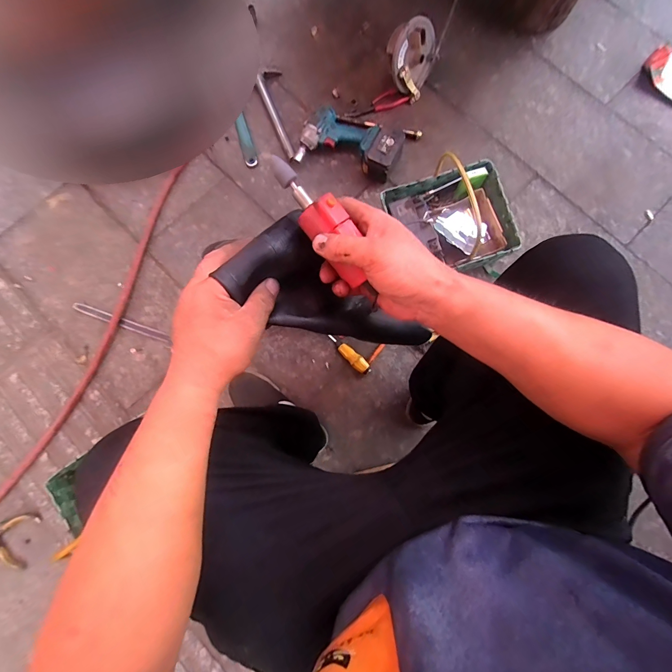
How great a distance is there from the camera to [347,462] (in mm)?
807

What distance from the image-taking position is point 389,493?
37.9 centimetres

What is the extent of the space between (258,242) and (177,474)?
0.222m

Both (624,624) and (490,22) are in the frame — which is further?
(490,22)

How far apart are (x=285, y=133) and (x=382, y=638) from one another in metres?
1.069

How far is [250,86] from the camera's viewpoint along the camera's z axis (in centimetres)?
99.0

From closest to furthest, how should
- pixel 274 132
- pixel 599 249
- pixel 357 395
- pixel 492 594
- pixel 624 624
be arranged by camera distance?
pixel 624 624, pixel 492 594, pixel 599 249, pixel 357 395, pixel 274 132

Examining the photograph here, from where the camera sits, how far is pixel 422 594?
28.3 cm

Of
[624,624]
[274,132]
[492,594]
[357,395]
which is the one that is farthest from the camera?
[274,132]

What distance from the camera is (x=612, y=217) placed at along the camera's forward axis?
0.918m

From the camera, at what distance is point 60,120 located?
3.085 ft

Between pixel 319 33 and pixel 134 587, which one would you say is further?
pixel 319 33

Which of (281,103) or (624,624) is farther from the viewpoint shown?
(281,103)

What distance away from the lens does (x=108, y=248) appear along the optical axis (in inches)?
35.64

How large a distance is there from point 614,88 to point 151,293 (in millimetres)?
1440

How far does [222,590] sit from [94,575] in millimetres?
151

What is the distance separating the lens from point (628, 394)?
279mm

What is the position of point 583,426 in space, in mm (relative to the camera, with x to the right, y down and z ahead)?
(234, 85, 318)

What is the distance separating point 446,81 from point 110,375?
1225mm

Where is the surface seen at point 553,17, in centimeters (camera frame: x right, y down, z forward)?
(61.8, -90.7, 95.7)

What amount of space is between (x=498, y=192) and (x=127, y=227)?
3.183 ft

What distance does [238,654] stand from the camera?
1.192 ft

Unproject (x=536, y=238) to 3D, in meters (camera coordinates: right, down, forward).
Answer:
(0.539, -0.262, 0.906)
